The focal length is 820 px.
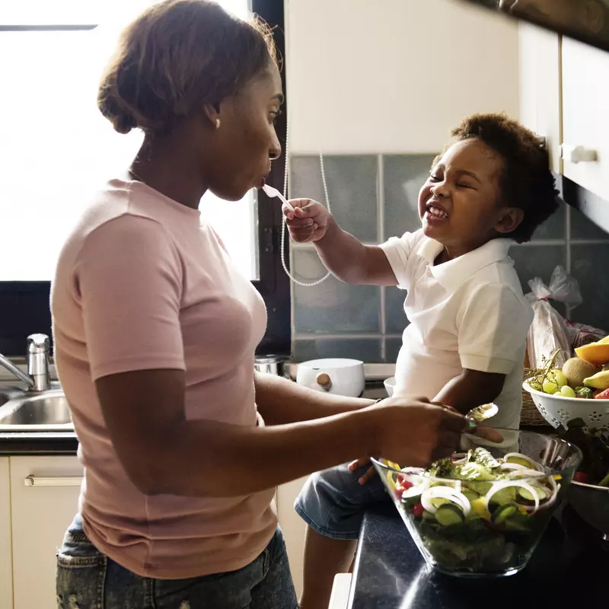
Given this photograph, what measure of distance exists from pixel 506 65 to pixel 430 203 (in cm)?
89

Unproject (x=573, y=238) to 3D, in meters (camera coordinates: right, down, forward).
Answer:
(0.73, -0.18, 2.21)

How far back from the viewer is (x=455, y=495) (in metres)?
0.98

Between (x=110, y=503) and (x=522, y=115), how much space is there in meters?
1.57

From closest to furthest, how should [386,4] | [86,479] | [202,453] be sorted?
1. [202,453]
2. [86,479]
3. [386,4]

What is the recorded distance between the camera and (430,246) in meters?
1.57

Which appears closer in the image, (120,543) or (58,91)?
(120,543)

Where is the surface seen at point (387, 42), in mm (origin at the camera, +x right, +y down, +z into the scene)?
(223, -700, 2191)

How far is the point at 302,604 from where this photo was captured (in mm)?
1562

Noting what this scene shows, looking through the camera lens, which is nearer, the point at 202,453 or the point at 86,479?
the point at 202,453

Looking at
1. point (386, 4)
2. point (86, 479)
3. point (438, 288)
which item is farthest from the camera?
point (386, 4)

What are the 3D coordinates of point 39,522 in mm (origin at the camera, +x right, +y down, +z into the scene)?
(-617, 509, 1915)

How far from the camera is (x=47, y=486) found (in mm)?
1896

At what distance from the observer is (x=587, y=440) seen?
1.21 metres

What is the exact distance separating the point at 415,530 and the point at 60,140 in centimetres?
182

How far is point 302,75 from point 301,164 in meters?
0.24

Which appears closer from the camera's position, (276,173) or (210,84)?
(210,84)

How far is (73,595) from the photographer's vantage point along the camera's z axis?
98 centimetres

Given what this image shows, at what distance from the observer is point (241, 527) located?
1.00 metres

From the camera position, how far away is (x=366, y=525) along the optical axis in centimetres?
124

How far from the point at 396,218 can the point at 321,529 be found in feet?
3.37

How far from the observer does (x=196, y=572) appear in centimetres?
96

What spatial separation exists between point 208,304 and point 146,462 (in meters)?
0.19
